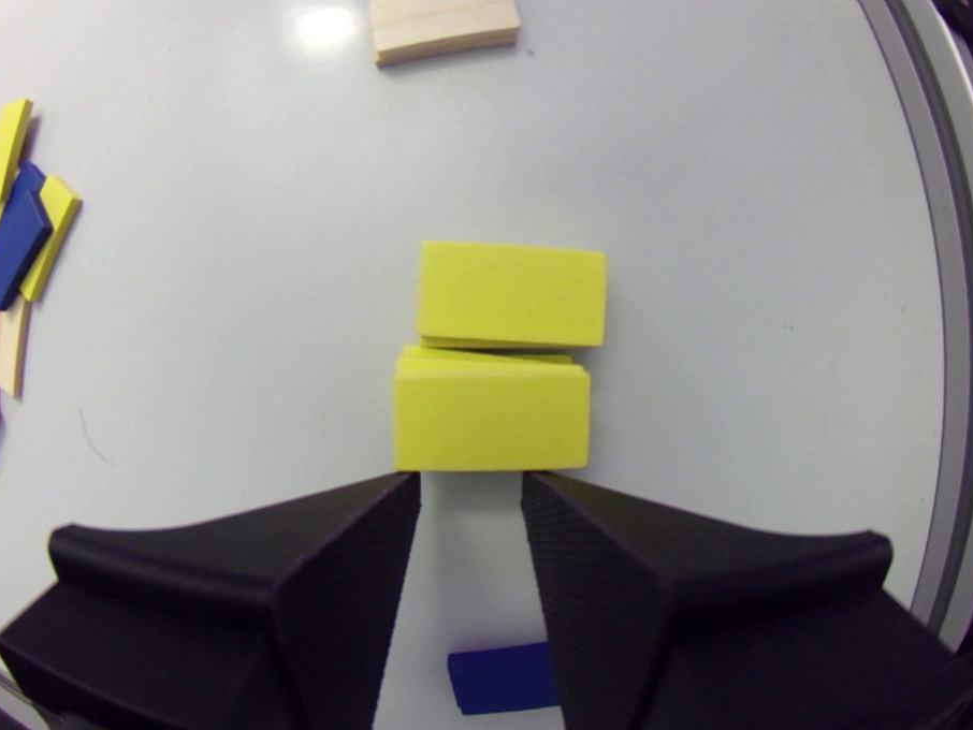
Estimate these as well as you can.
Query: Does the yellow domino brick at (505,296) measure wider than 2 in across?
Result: no
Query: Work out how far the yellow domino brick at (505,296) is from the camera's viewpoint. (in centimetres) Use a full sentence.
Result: From the lens, the yellow domino brick at (505,296) is about 10.6 cm away.
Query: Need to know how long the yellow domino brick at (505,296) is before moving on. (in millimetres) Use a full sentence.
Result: The longest measurement of the yellow domino brick at (505,296) is around 41 mm.
